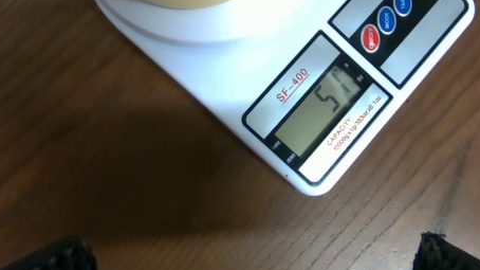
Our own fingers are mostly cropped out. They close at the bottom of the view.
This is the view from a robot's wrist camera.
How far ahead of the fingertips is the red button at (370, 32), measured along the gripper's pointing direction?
The forward distance from the fingertips along the approach axis to the red button at (370, 32) is 0.124 m.

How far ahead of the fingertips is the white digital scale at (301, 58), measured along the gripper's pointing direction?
The forward distance from the fingertips along the approach axis to the white digital scale is 0.112 m.

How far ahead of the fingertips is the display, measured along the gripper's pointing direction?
The forward distance from the fingertips along the approach axis to the display is 0.100 m.

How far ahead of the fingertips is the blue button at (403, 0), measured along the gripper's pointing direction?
The forward distance from the fingertips along the approach axis to the blue button at (403, 0) is 0.135 m.

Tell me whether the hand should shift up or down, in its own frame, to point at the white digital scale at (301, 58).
To aim directly at the white digital scale at (301, 58), the end effector must shift, in its own frame, up.

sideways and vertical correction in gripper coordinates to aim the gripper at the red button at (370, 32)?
The alignment correction needed for the red button at (370, 32) in the tool frame is 0.063 m right and 0.041 m up.

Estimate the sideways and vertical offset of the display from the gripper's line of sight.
Pointing the fingers straight at the display calls for a shift of 0.037 m right and 0.008 m up.

